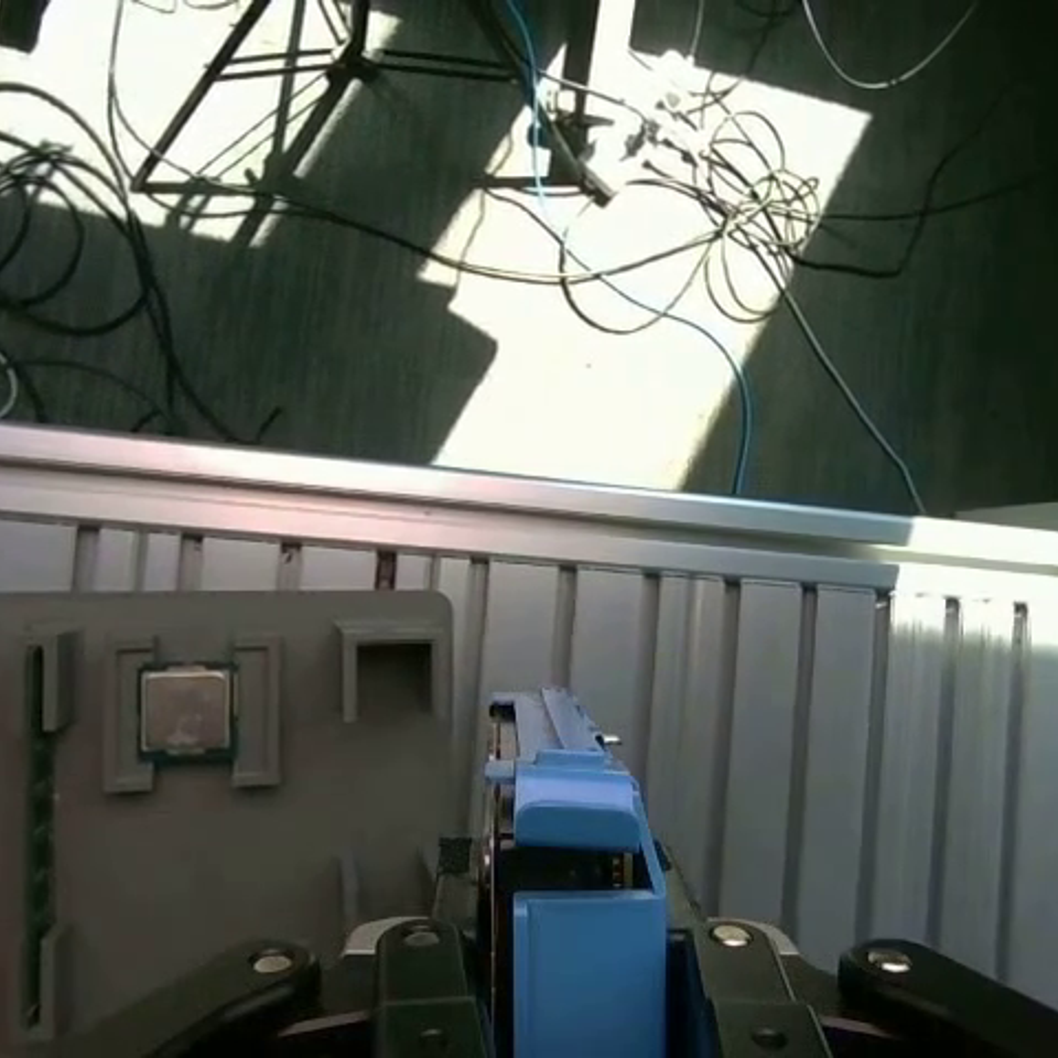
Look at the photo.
Between the processor chip at pixel [190, 710] and the disk at pixel [576, 871], the object deeper in the scene is the processor chip.
The grey fixture plate at pixel [47, 882] lies at roughly 13 inches from the camera.
